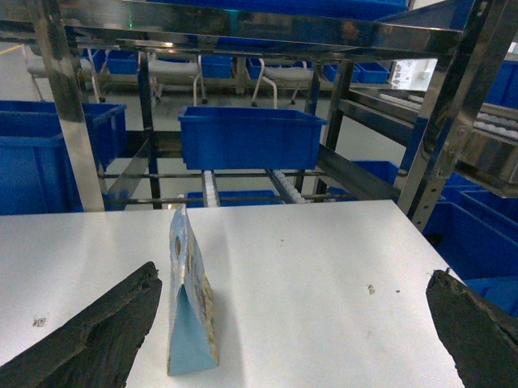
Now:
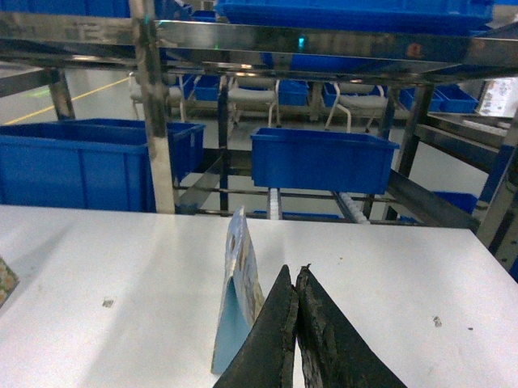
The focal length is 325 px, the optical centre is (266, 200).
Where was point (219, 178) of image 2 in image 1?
[148, 162]
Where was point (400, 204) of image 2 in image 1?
[329, 177]
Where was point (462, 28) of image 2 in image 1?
[380, 14]
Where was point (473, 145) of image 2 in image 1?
[391, 120]
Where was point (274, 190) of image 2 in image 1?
[208, 172]
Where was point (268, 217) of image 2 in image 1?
[205, 202]
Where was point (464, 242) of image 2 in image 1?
[389, 213]
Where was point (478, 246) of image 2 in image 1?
[400, 216]
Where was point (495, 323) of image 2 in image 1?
[416, 283]
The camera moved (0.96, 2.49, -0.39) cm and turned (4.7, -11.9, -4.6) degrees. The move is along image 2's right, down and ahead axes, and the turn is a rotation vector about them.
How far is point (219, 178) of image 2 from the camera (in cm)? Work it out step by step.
Match in image 1: (148, 162)
Lens distortion: small
Corrected for the turn = (148, 162) rotated by (-4.7, 11.9, 4.6) degrees = (223, 184)
Disparity in y = 184 - 178 = 6 px, too small to triangulate
Depth by eye ~ 126.7 cm
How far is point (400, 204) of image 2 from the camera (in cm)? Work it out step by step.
Match in image 1: (329, 177)
Lens distortion: small
Corrected for the turn = (329, 177) rotated by (-4.7, 11.9, 4.6) degrees = (404, 211)
Disparity in y = 211 - 204 = 7 px, too small to triangulate
Depth by eye ~ 108.8 cm
